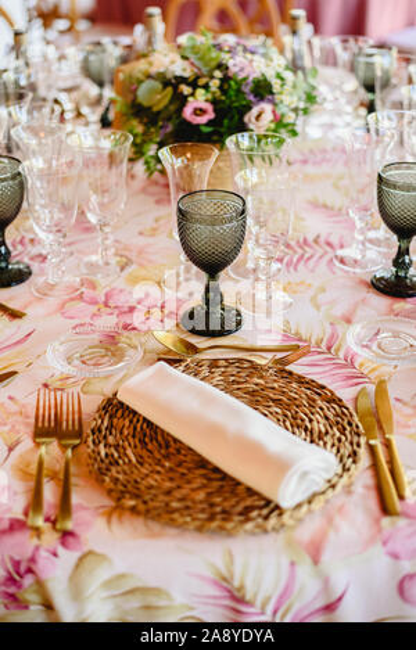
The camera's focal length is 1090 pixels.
How much distance lies between the clear wine glass at column 103, row 191 and the rolled white napkin at column 229, row 435, point to point in cm? A rough figure will do. Write numbers in words.
Fifty-six centimetres.

Where along the depth axis is the rolled white napkin at column 229, row 435, counting from the camera in cm? A rough figure will do. Write numbers in words.
One hundred fifteen centimetres.

how far away is the crystal stemmed glass at column 182, row 183 from the camera in this shot
I need it in cm. A rough figure will do. Write numbers in words.
One hundred fifty-four centimetres.

Which one's nearer, the woven rattan placemat at column 203, row 484 or the faceted grey glass goblet at column 211, row 254?
The woven rattan placemat.

Which is the closer of the two, the clear wine glass at column 103, row 191 or the point at column 337, row 542?
The point at column 337, row 542.

If I'm looking through this camera, how far away is the point at column 345, row 329 in cm? A rough figure will do. Write numbers in words.
One hundred forty-three centimetres.

